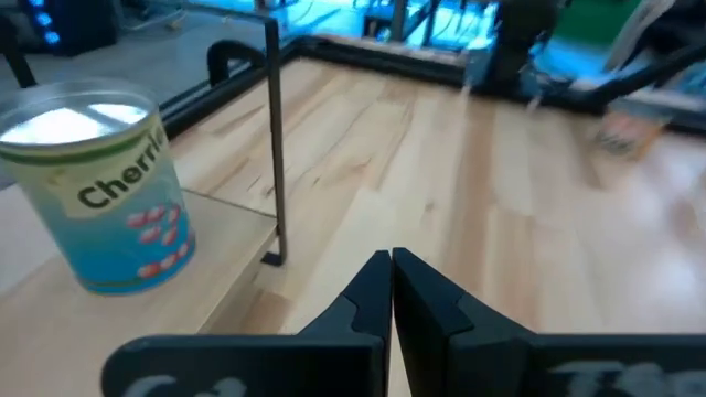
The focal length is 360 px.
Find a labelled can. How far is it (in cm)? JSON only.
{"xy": [86, 160], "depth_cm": 15.2}
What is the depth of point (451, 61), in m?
0.663
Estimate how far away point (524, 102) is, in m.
0.567
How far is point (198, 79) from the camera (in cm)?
243.2
